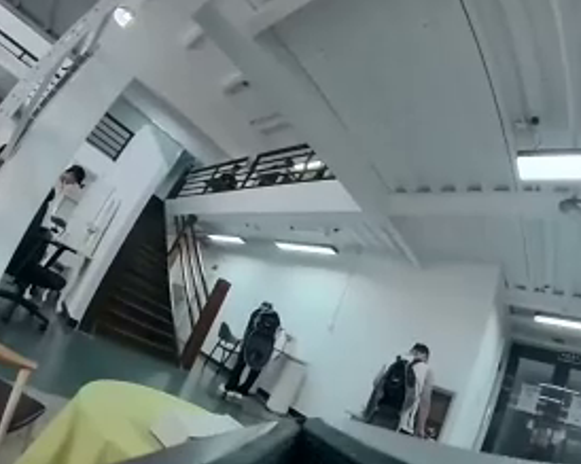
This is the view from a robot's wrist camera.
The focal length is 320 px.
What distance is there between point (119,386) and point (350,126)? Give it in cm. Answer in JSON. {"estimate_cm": 248.5}
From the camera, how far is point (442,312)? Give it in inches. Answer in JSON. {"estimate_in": 136.9}
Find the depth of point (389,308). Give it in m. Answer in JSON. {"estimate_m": 3.904}
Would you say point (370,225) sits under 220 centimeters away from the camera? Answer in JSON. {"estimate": false}
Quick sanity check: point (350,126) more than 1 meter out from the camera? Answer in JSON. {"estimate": true}
